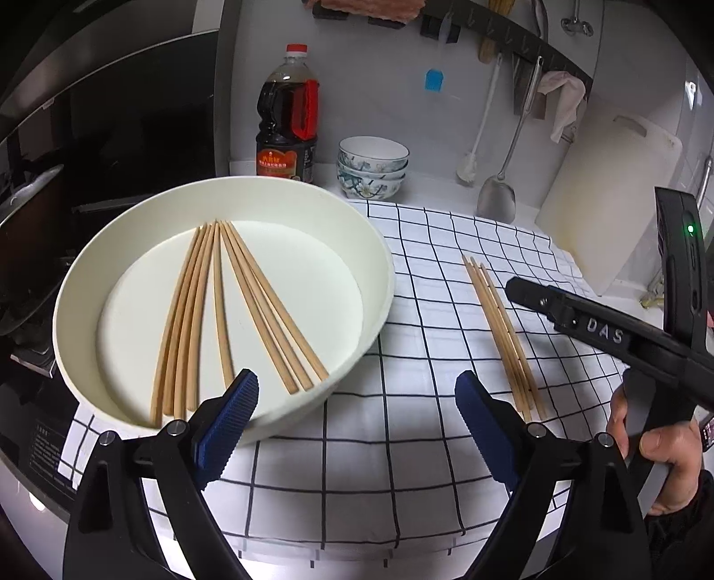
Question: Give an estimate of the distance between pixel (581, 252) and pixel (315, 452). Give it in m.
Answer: Approximately 0.608 meters.

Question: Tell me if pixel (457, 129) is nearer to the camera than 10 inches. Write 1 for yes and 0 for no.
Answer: 0

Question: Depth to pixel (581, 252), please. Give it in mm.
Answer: Maybe 432 millimeters.

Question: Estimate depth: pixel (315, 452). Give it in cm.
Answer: The camera is 16.4 centimeters from pixel (315, 452).

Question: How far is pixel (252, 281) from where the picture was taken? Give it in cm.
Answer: Close to 23.3 centimeters.

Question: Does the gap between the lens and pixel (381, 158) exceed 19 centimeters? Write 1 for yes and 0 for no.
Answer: 1

